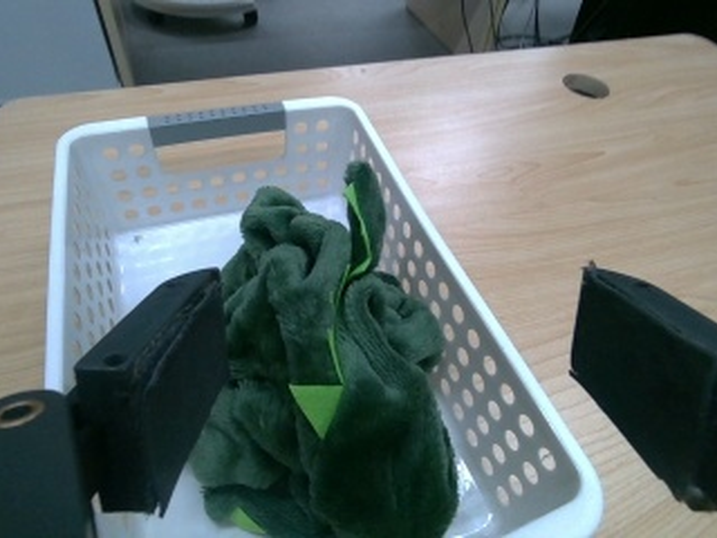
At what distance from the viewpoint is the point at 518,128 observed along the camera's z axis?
1.448ft

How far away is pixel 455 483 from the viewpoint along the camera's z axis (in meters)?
0.175

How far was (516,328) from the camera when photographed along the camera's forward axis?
299mm

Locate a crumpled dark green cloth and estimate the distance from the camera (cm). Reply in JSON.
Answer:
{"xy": [334, 359], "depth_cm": 15.9}

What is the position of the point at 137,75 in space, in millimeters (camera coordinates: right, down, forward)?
(-652, -572, 1415)

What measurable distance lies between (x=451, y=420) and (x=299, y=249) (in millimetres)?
120

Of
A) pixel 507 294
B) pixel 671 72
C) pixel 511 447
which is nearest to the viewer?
pixel 511 447

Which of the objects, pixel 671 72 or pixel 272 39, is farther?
pixel 272 39

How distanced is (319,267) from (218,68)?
1.497 meters

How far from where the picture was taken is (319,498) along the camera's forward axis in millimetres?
150

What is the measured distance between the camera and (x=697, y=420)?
0.231 feet

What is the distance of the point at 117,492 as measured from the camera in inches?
2.61

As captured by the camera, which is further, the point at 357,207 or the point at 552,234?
the point at 552,234

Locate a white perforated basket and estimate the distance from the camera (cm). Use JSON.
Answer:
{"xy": [108, 211], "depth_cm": 29.3}

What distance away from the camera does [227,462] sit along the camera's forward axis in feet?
0.644

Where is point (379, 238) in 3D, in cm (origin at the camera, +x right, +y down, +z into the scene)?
(0.9, -1.4, 22.0)

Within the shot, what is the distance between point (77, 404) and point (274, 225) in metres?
0.172

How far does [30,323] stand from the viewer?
0.869 feet

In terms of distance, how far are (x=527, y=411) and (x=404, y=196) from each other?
12.0 centimetres
